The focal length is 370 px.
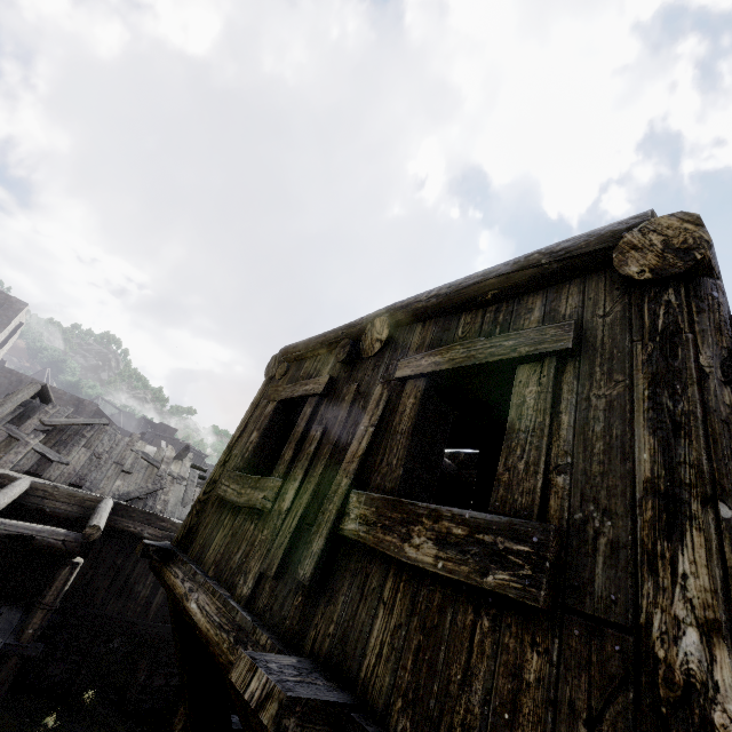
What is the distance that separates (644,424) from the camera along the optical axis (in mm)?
1559

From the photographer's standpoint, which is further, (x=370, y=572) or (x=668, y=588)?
(x=370, y=572)

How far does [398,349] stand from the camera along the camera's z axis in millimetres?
3316

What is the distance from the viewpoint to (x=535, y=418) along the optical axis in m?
1.91

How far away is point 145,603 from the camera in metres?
11.7

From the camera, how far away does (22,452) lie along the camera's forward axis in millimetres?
12055

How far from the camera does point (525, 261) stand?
8.72ft

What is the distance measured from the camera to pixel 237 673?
179 centimetres

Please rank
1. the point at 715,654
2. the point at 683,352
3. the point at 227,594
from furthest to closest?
1. the point at 227,594
2. the point at 683,352
3. the point at 715,654

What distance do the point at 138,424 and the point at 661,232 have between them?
89.5m

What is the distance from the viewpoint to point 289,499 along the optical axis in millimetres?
3086

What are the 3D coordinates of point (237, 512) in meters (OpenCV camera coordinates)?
(-1.30, 1.48, 3.69)

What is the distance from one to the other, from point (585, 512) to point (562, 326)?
1.03m

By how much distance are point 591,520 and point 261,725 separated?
329cm

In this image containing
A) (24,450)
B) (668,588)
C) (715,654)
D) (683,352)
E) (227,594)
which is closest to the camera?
(715,654)

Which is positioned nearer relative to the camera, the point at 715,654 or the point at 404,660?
the point at 715,654

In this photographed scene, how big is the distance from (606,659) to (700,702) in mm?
253

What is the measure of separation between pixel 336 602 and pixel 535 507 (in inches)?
52.4

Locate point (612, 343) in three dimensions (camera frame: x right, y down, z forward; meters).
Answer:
(1.28, -0.12, 1.90)

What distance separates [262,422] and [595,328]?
3.59 meters

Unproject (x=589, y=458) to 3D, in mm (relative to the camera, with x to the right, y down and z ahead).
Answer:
(1001, 412, 1638)

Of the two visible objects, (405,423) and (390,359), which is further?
(390,359)

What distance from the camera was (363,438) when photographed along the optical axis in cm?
284
